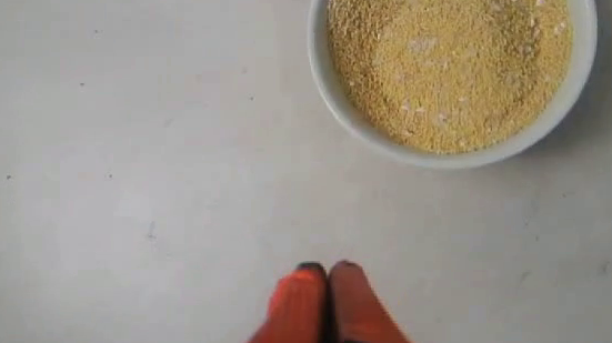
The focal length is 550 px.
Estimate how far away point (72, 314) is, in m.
0.319
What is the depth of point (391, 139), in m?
0.258
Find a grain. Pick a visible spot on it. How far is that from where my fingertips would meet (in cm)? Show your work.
Where the fingertips would meet: pixel (332, 302), depth ≈ 12.0 cm
Grain: pixel (451, 31), depth ≈ 25.5 cm
Ahead = object depth - fingertip depth = 25.5 - 12.0 = 13.5 cm
Right of the fingertips ≈ 5.7 cm
Down from the fingertips ≈ -9.0 cm
Distance = √(ahead² + right² + down²) = √(13.5² + 5.7² + (-9.0)²) = 17.2 cm
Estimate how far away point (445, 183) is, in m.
0.294
